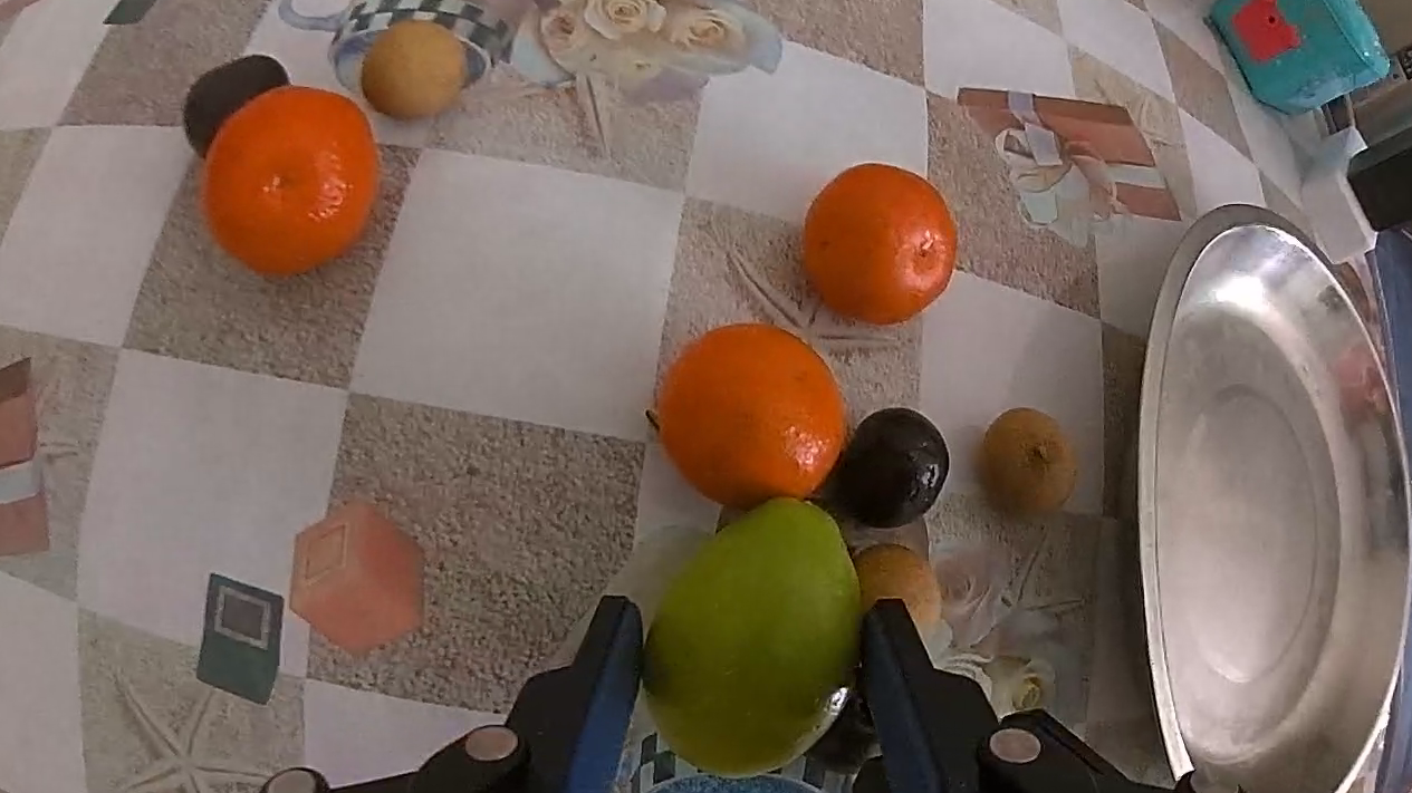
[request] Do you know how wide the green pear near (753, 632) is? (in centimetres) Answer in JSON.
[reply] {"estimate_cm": 3.4}
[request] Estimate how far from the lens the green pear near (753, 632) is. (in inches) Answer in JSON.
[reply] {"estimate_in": 4.2}
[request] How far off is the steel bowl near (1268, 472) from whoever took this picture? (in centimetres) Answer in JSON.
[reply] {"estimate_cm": 21.4}
